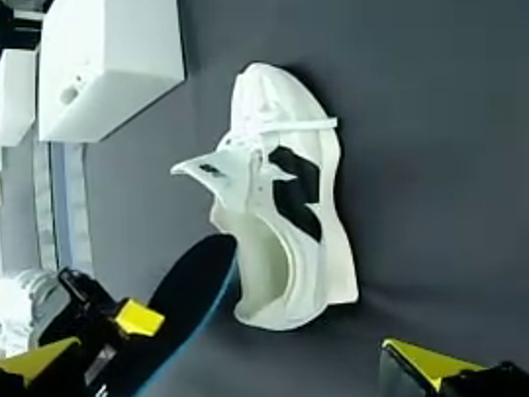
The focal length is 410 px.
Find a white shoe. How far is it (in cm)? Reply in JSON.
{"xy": [271, 171], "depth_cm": 39.1}
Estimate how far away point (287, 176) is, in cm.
39.4
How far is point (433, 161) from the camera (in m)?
0.339
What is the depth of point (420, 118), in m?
0.346
